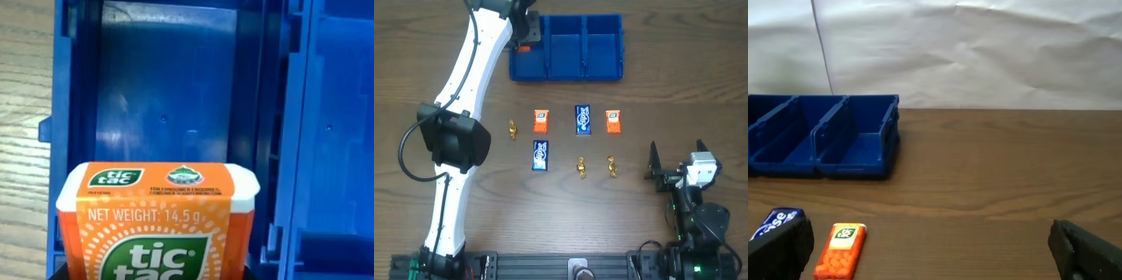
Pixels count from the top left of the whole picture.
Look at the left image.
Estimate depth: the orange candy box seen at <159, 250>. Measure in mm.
Depth: 71mm.
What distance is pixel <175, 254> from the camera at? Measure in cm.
7.2cm or so.
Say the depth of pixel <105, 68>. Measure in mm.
The depth is 222mm.
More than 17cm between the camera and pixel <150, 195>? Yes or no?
No.
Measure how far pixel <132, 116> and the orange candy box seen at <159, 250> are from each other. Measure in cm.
Best guess: 16.1cm.
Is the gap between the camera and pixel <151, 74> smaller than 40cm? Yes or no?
Yes.
